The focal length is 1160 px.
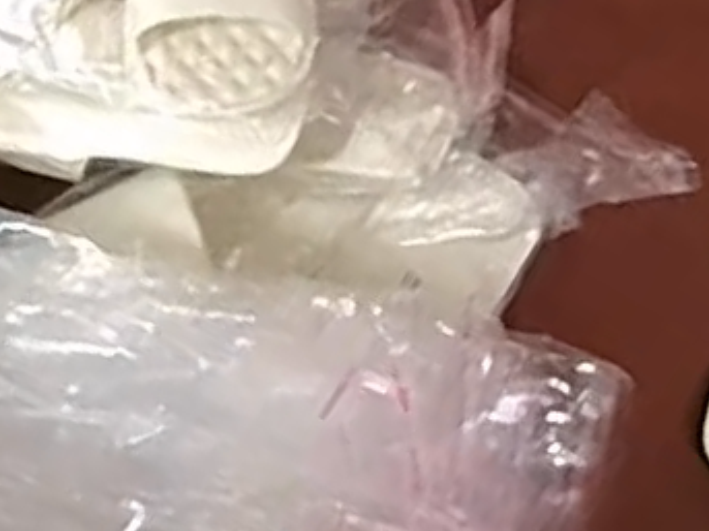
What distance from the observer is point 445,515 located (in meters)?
0.49

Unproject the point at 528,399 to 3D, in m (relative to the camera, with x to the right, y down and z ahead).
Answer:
(0.078, 0.061, 0.528)

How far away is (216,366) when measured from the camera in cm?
52.9

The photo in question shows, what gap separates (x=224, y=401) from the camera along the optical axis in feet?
1.76

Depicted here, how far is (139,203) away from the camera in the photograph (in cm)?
59.6

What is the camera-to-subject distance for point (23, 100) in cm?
59.2

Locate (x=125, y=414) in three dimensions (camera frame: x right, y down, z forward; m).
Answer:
(-0.106, 0.069, 0.530)

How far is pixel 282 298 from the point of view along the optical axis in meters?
0.52

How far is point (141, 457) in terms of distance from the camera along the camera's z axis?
55.3 cm

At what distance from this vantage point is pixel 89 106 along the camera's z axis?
23.13 inches

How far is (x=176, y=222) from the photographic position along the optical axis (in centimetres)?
59.0

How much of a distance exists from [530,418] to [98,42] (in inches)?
11.74

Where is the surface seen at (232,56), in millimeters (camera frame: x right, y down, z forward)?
(-62, -106, 592)
